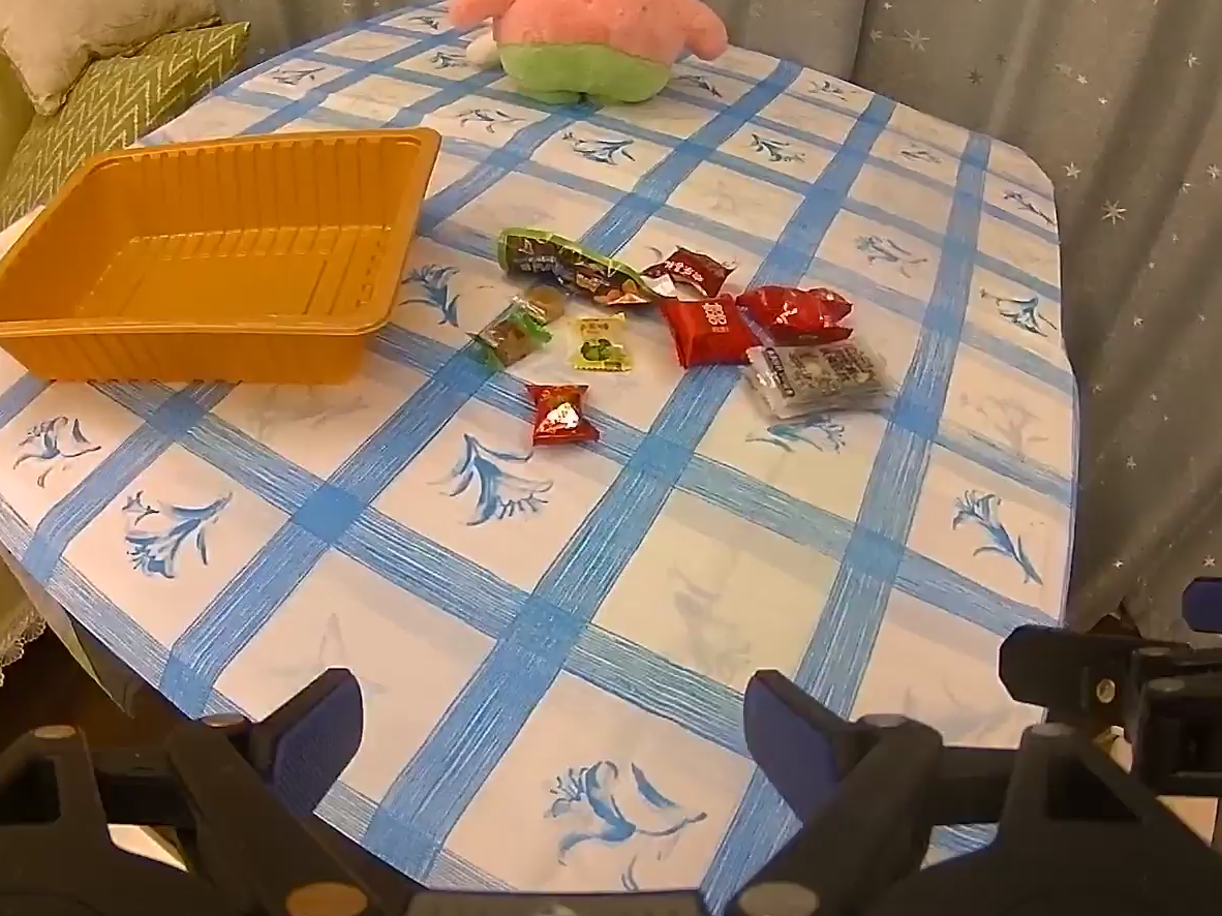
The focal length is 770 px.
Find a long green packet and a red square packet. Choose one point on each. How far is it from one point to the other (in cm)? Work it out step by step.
Long green packet: pixel (570, 262), depth ~ 45.0 cm
Red square packet: pixel (711, 329), depth ~ 41.6 cm
Gap in the image plane ~ 9.2 cm
Depth gap = 45.0 - 41.6 = 3.4 cm
Straight-line distance = sqrt(gap in the image plane**2 + depth gap**2) = sqrt(9.2**2 + 3.4**2) = 9.8 cm
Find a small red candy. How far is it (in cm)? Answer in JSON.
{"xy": [561, 415], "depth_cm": 38.1}
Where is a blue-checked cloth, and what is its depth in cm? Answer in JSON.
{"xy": [575, 585], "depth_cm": 33.9}
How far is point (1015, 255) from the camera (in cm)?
54.4
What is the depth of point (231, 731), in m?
0.094
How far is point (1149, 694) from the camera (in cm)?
10.8
